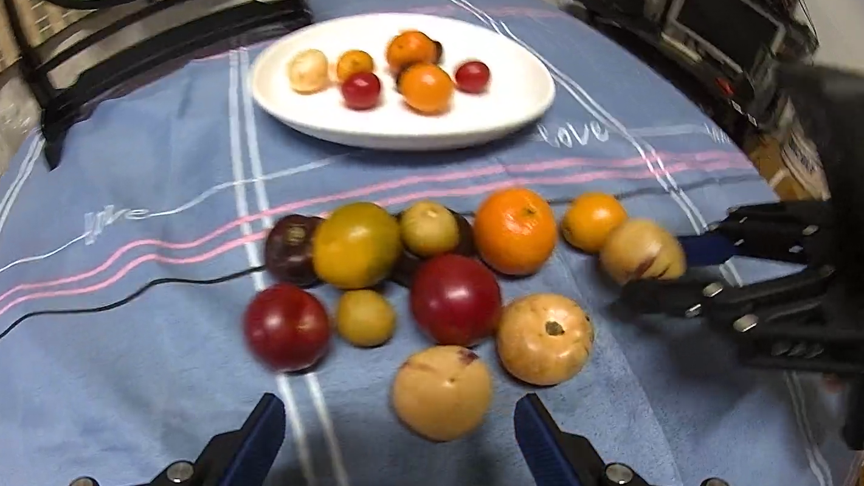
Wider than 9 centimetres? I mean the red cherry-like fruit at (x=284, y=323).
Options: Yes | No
No

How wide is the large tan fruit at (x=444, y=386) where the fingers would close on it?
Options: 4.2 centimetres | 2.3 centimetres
4.2 centimetres

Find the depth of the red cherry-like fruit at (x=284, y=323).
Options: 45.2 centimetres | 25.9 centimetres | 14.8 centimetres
14.8 centimetres

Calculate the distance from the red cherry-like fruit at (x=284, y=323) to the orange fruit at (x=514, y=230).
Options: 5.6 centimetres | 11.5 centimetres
11.5 centimetres

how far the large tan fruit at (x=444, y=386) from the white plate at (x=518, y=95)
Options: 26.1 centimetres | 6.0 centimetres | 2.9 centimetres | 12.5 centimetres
26.1 centimetres

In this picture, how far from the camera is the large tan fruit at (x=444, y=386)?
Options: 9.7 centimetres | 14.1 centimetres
14.1 centimetres

